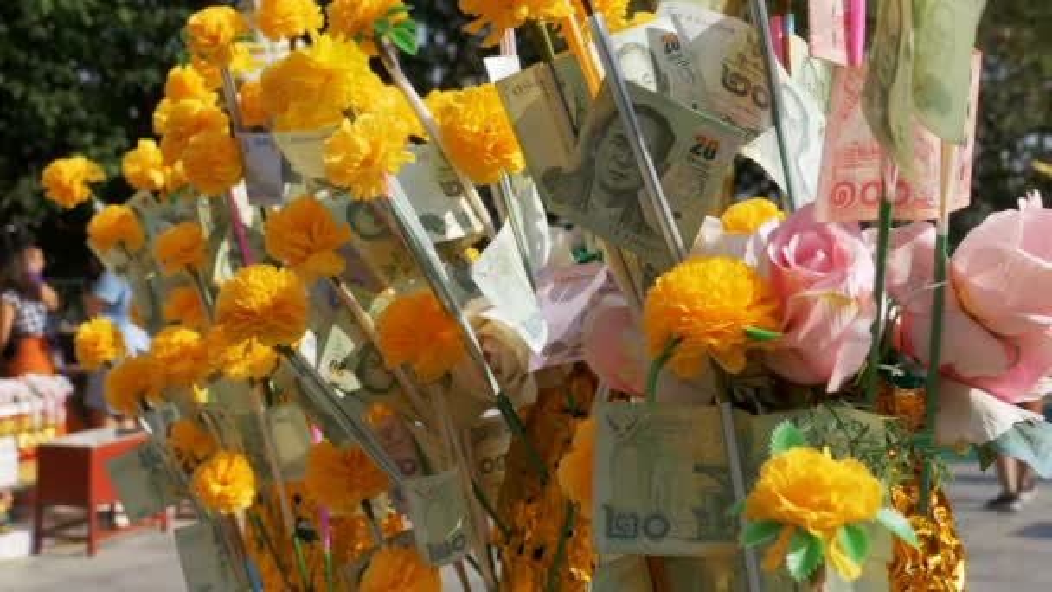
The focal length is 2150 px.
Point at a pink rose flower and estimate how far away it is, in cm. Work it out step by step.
Position in the image: (819, 298)
Edges: (812, 206), (827, 390)
Size in the image = √((827 - 812)² + (390 - 206)²) = 185 px
Physical size ≈ 10.2 cm
Distance from the camera = focal length × physical size / size in the image = 2150 × 10.2 / 185 = 118.5 cm
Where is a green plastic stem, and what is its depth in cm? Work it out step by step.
Position in the image: (879, 303)
Edges: (869, 407), (886, 199)
Size in the image = √((886 - 869)² + (407 - 199)²) = 209 px
Physical size ≈ 11.7 cm
Distance from the camera = focal length × physical size / size in the image = 2150 × 11.7 / 209 = 120.4 cm
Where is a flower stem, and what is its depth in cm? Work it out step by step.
Position in the image: (935, 357)
Edges: (921, 513), (942, 232)
Size in the image = √((942 - 921)² + (513 - 232)²) = 282 px
Physical size ≈ 15.9 cm
Distance from the camera = focal length × physical size / size in the image = 2150 × 15.9 / 282 = 121.2 cm
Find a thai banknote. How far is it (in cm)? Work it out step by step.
Position in the image: (620, 177)
Edges: (547, 205), (743, 135)
Size in the image = √((743 - 547)² + (205 - 135)²) = 208 px
Physical size ≈ 11.8 cm
Distance from the camera = focal length × physical size / size in the image = 2150 × 11.8 / 208 = 122.0 cm
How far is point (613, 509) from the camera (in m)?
1.23
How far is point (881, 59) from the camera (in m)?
1.14
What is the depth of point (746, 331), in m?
1.15
